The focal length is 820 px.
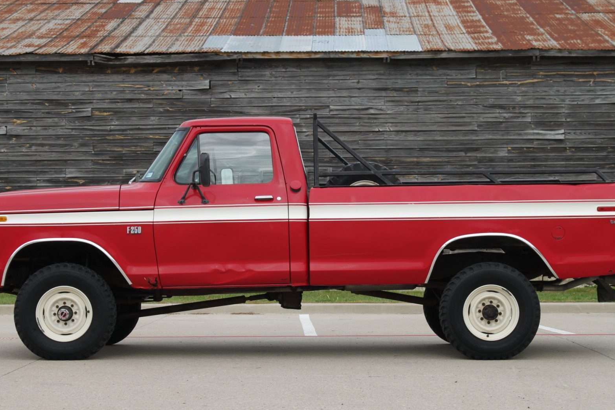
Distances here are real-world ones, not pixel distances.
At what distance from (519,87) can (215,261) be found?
11057 mm

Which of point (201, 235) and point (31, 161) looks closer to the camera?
point (201, 235)

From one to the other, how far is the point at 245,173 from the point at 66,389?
2719mm

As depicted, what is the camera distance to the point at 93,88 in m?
17.4

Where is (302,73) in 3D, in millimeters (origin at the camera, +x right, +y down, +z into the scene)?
(-108, -2788, 17320)

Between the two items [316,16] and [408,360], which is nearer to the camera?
[408,360]

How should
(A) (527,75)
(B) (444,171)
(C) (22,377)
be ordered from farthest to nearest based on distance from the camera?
(A) (527,75) → (B) (444,171) → (C) (22,377)

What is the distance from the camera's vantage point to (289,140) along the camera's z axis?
814cm

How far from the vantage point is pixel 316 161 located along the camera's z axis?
27.3 ft

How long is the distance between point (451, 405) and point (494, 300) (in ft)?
7.34

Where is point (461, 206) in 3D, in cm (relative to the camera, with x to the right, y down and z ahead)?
(149, 2, 790)

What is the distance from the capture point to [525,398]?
6.12m

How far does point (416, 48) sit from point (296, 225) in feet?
32.1

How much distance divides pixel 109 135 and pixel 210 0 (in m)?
5.29

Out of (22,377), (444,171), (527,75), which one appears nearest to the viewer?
(22,377)

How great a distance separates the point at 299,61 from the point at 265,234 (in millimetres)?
9945

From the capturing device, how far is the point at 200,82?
17.3 meters

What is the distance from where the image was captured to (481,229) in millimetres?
7881

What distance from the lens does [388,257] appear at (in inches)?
313

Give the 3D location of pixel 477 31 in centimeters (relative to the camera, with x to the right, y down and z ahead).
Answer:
(370, -377, 1777)

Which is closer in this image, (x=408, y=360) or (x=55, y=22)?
(x=408, y=360)

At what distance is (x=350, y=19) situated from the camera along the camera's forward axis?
18.9 meters

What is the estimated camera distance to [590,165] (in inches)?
677
